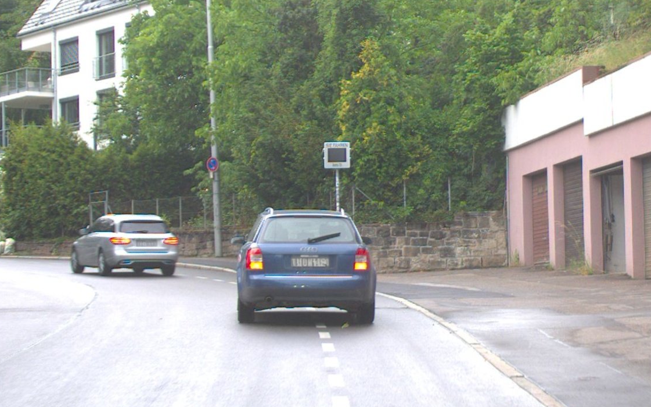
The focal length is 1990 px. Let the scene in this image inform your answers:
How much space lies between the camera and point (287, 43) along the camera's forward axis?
55.3 metres

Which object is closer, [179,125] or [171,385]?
[171,385]

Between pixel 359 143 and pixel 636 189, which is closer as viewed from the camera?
pixel 636 189

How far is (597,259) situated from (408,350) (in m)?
21.2

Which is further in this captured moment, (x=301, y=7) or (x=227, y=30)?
(x=227, y=30)

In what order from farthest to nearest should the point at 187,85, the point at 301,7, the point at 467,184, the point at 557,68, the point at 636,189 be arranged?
the point at 187,85 → the point at 301,7 → the point at 467,184 → the point at 557,68 → the point at 636,189

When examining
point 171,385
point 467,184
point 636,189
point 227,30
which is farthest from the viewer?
point 227,30

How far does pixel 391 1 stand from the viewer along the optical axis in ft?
166

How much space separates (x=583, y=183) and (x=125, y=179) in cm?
2754

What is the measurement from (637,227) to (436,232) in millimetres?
8448

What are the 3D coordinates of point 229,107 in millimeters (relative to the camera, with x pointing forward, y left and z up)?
(66557, 3207, 3186)

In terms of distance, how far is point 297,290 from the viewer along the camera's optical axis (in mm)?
23733

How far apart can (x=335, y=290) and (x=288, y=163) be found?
29.3 meters

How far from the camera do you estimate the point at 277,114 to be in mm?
52428

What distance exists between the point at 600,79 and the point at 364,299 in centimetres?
1814

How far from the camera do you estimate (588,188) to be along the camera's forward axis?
43.1 meters

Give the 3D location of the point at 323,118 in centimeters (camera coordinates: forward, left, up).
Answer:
(5103, 6, 216)

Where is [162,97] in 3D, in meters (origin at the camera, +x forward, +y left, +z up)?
(66.76, 5.45, 3.50)

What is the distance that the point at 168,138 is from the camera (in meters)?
70.0

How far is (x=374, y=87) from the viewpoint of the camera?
161ft

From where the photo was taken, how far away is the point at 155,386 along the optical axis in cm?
1604

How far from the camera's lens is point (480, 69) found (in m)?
48.6

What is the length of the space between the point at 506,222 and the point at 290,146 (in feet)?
22.9
